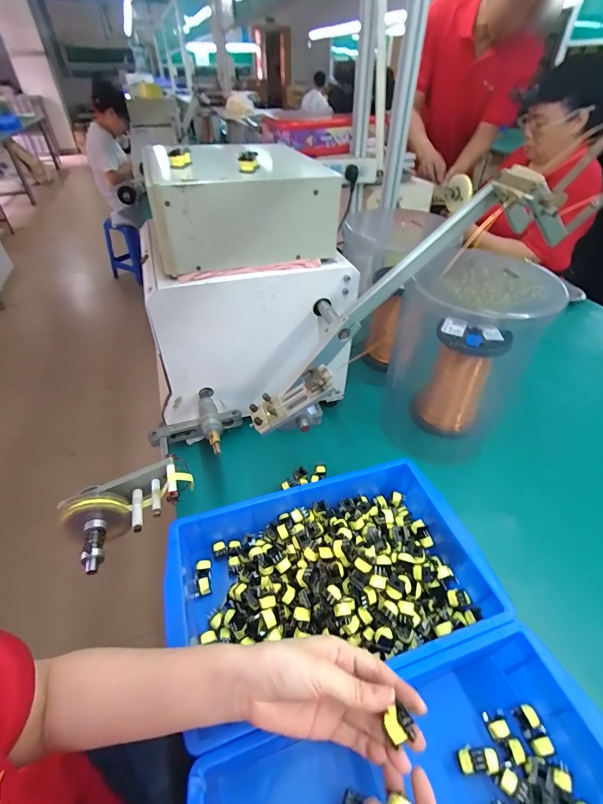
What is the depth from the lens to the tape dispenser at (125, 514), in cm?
55.7
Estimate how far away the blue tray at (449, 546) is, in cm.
45.8
